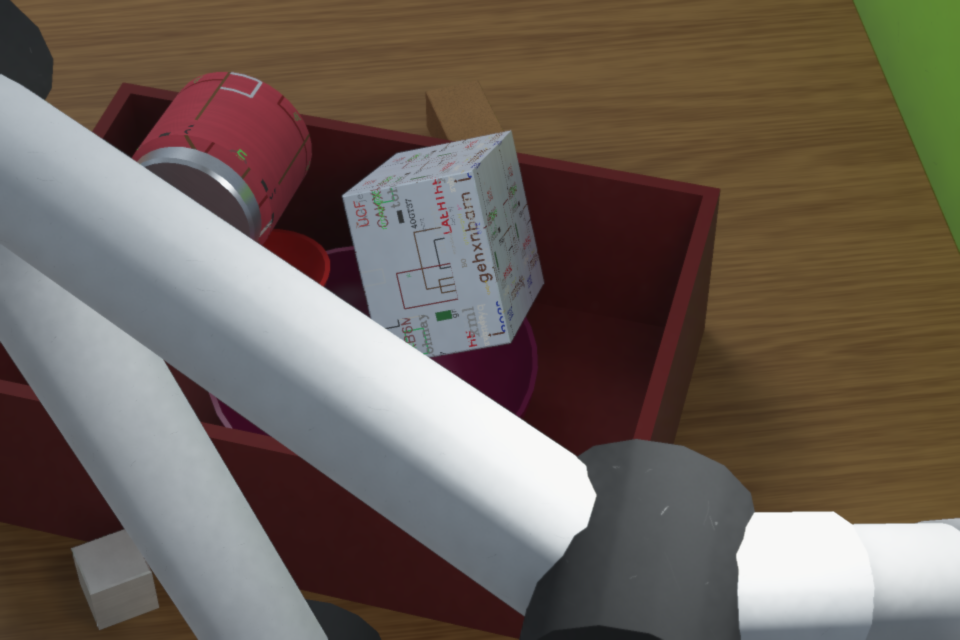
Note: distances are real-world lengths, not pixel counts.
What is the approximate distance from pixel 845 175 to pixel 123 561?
0.570 metres

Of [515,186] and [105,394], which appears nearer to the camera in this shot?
[105,394]

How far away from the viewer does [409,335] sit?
3.408 feet

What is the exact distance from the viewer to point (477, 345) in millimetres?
1035

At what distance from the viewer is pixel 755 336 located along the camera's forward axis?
1.238 meters

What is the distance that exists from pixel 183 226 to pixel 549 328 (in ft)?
1.995

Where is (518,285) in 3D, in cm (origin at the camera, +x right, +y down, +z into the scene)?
(2.1, -1.9, 108.9)

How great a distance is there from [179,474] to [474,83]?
0.609 metres

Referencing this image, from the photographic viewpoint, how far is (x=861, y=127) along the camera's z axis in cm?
137.8

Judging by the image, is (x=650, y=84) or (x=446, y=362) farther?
(x=650, y=84)

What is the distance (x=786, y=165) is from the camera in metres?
1.350

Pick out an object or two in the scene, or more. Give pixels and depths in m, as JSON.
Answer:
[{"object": "jar", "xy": [231, 150], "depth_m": 1.100}, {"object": "cube", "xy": [115, 579], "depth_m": 1.066}]

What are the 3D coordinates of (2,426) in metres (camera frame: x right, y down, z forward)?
(-0.261, 0.058, 1.069)

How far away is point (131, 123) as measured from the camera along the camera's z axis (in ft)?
4.038

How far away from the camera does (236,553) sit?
33.35 inches

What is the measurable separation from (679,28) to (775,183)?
180 mm

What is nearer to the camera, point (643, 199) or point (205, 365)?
point (205, 365)

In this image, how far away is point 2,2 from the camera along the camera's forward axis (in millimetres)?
706
